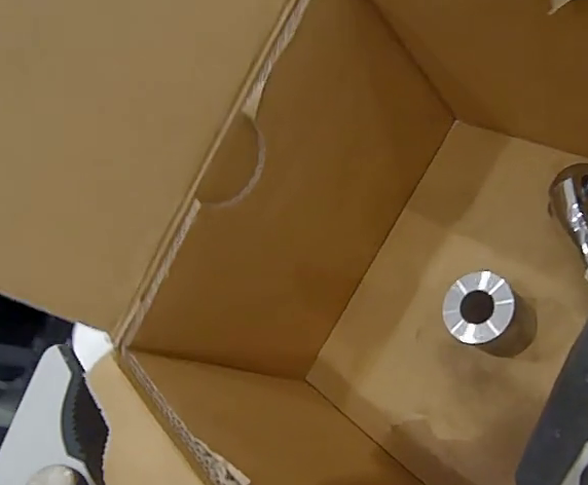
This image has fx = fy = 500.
**When you look at this picture and think about how far things are from the camera, which would you say is nearer, point x=451, y=250 or the socket seen at x=482, y=308?**
socket seen at x=482, y=308

**Which is nearer to us in this shot, point x=232, y=35 or point x=499, y=267?**
point x=232, y=35

**At what distance from the camera does point x=586, y=223 appear, in inches? Leave out the unit.**
9.9

**How far do you reckon the socket seen at x=482, y=308 is from point x=531, y=66, in inches? Leave out the unit.**
4.8

**Depth to point x=531, y=66, please. I need it in inches. Leave out the unit.**
8.8

**How far is point x=160, y=350 from where the picture was taken, in inches? Leave out the unit.**
11.3

**Tell me the distance from the camera to point x=86, y=179. I need it in inches. Leave out the unit.**
9.9

